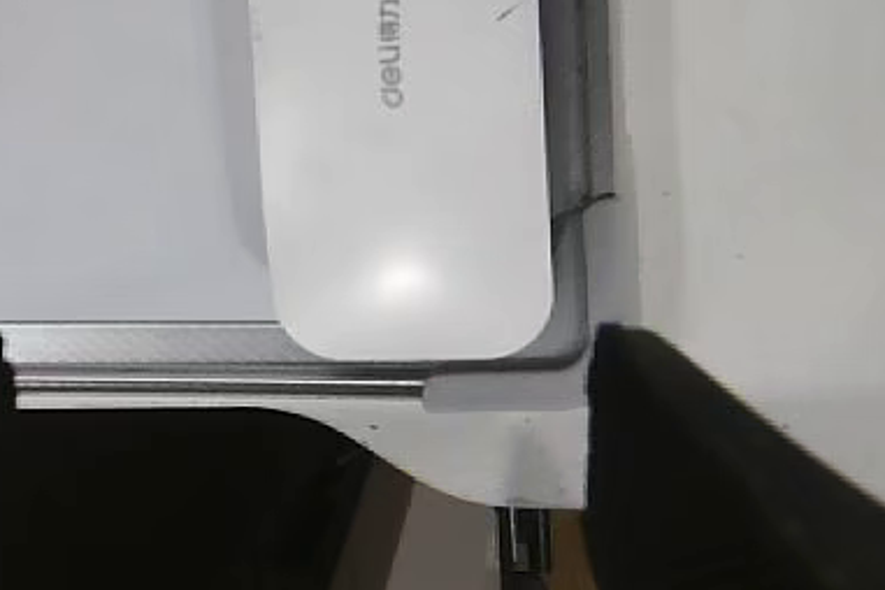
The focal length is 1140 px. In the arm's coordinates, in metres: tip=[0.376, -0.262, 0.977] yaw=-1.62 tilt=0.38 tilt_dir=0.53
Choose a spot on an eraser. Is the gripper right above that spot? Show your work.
Eraser: at (403, 47)
Spot straight below the gripper: (408, 221)
Error right in the picture ≈ -0.002 m
Error up in the picture ≈ 0.036 m
Picture right, in the arm's axes = (cos(yaw), sin(yaw)) = (cos(-1.62), sin(-1.62)) = (-0.049, -0.999)
Picture up, in the arm's axes = (-sin(yaw), cos(yaw)) = (0.999, -0.049)
Move = error right × picture right + error up × picture up = -0.002 × (-0.049, -0.999) + 0.036 × (0.999, -0.049) = (0.036, 0.000) m
Target = tip + move = (0.376, -0.262) + (0.036, 0.000) = (0.412, -0.262) m
Distance to move = √(0.036² + 0.000²) = 0.036 m
Lined up (within 0.02 m)? 0.036 ≥ 0.02, so no
